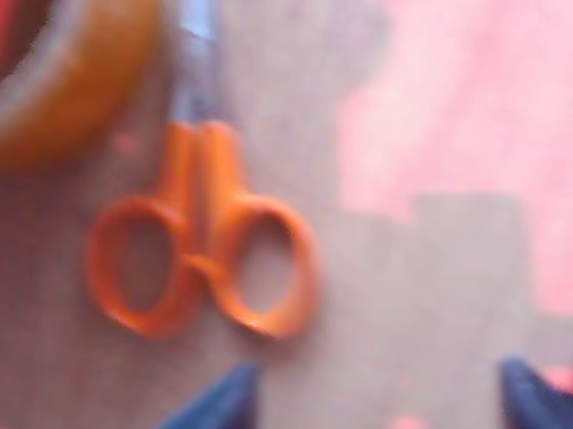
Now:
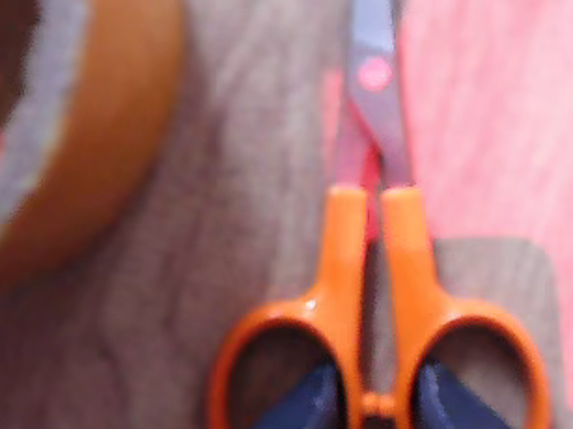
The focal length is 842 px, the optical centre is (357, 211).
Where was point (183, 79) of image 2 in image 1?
[151, 50]
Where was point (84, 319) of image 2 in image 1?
[68, 197]
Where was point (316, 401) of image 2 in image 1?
on the gripper
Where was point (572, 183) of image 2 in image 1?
[393, 144]
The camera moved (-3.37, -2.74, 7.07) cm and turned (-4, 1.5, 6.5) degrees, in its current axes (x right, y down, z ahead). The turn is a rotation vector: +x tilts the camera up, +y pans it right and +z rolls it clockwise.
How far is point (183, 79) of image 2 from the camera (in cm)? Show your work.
Same point in image 1: (151, 50)
Lens distortion: small
Corrected for the turn = (151, 50) rotated by (4, -1.5, -6.5) degrees = (104, 13)
Shift in x = 104 - 183 = -79 px
Pixels from centre = 104 - 357 = -253 px
Depth = (focal length * move right - pixels from centre * move ahead) / shift = (842 * (-3.37) - (-253) * 7.07) / (-79) = (-2837.54 - (-1788.71)) / (-79) = -1048.83 / (-79) = 13.3 cm
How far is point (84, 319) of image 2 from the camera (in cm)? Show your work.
Same point in image 1: (68, 197)
Lens distortion: small
Corrected for the turn = (68, 197) rotated by (4, -1.5, -6.5) degrees = (39, 172)
Shift in y = 172 - 319 = -147 px
Pixels from centre = 172 - 211 = -39 px
Depth = (focal length * move down - pixels from centre * move ahead) / shift = (842 * (-2.74) - (-39) * 7.07) / (-147) = (-2307.08 - (-275.73)) / (-147) = -2031.35 / (-147) = 13.8 cm
